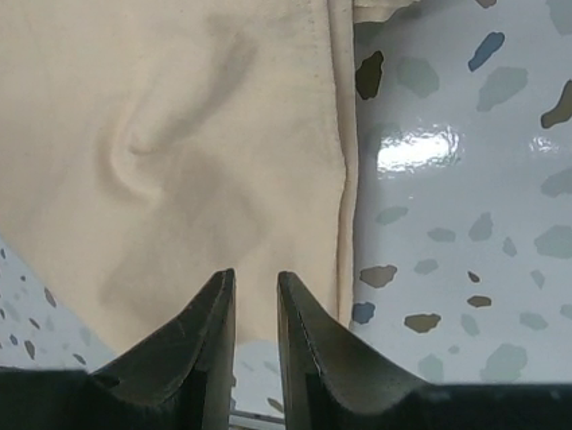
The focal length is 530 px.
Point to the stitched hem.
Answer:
(330, 89)

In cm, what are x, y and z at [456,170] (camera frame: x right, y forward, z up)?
(7.0, 22.0, 1.8)

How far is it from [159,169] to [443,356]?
0.16 m

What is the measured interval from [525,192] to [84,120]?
0.622 feet

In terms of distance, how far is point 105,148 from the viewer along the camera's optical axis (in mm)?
233

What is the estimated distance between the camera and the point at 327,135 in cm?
19.3

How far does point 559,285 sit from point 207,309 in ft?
0.55

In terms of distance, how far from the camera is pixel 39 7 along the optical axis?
0.709 feet

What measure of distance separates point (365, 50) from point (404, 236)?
0.277 ft

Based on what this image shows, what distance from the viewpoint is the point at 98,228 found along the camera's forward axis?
24.7 cm

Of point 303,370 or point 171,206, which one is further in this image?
point 171,206

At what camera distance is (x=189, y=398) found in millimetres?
62

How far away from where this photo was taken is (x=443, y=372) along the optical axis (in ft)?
0.87

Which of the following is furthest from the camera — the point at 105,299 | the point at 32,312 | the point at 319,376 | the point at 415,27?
the point at 32,312

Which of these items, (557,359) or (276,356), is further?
(276,356)

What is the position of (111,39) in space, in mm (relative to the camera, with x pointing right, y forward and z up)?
(-70, 207, 69)

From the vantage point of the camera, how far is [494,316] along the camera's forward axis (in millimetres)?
240

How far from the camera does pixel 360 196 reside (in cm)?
24.8
